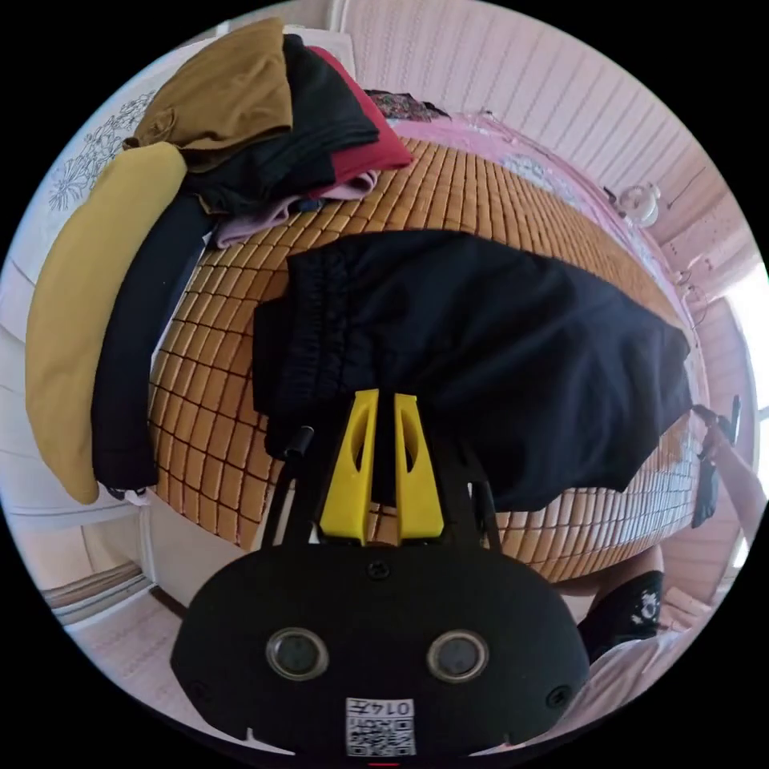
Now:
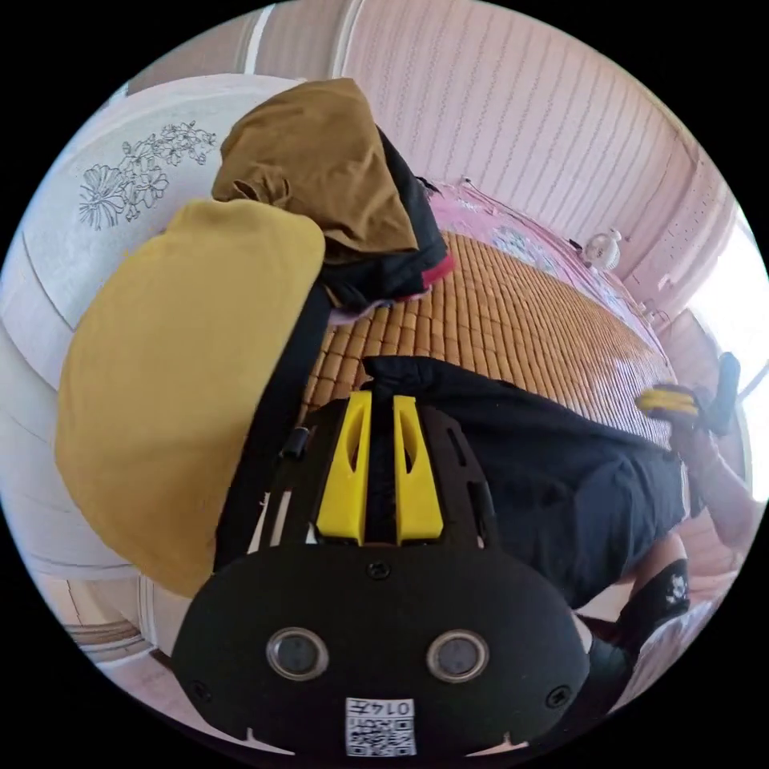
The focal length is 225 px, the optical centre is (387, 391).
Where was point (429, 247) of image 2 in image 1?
[326, 126]
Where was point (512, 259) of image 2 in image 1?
[520, 179]
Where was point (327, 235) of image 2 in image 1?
[188, 148]
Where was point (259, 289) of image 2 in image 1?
[105, 222]
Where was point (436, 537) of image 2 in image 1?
on the gripper
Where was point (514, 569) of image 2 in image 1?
on the gripper
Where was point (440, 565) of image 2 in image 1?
on the gripper
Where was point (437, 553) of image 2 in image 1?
on the gripper
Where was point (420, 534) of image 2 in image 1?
on the gripper
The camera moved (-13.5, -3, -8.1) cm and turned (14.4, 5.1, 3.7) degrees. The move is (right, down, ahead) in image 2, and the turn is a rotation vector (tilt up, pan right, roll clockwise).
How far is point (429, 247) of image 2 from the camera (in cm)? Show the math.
In image 1: (326, 126)
Lens distortion: too large to triangulate
Estimated depth ≈ 24.3 cm
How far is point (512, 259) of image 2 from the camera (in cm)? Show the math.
In image 1: (520, 179)
Lens distortion: too large to triangulate
Estimated depth ≈ 58.9 cm
